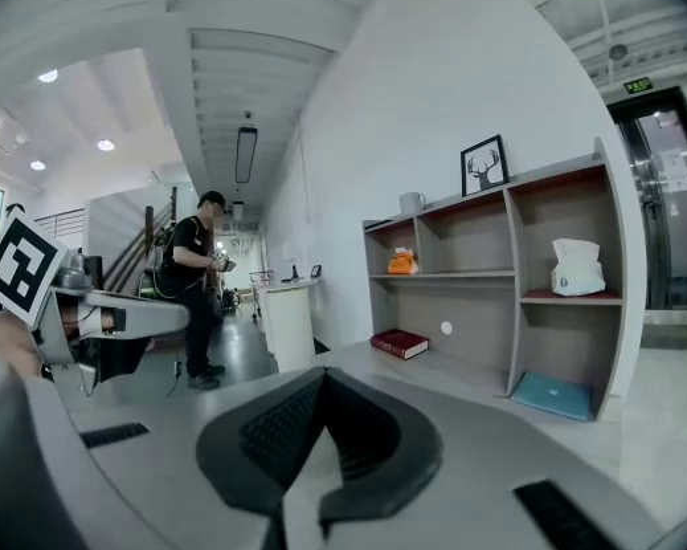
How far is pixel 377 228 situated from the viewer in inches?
34.07

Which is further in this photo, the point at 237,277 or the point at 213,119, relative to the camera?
the point at 237,277

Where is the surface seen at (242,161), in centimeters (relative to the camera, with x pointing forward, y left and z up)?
(207.7, 121.8, 140.1)

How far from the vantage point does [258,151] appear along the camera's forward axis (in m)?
2.469

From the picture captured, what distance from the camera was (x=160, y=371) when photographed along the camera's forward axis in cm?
156.2

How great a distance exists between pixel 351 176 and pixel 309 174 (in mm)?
794

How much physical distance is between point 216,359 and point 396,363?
214.0cm

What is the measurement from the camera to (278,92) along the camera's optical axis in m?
1.524

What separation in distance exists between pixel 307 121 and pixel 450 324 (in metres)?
2.140

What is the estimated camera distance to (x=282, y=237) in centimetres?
292.9

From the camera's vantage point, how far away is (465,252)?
0.650 m

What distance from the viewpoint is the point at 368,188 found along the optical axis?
1074mm

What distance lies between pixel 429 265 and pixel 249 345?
2458mm

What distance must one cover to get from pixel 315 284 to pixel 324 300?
240 mm

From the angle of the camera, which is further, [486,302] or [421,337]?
[421,337]

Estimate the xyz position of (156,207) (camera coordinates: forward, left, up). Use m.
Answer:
(3.796, 4.787, 1.746)

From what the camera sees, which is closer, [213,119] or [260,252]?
[213,119]

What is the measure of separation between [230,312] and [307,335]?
369.4 centimetres

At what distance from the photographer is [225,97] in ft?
4.598

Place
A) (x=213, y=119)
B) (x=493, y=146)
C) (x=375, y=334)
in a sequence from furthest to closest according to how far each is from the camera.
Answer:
1. (x=213, y=119)
2. (x=375, y=334)
3. (x=493, y=146)

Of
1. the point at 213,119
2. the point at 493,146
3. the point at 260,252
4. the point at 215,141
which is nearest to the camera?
the point at 493,146

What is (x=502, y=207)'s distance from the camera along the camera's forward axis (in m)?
0.512

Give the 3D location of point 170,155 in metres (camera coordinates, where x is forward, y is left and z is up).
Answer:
(3.181, 3.885, 2.711)
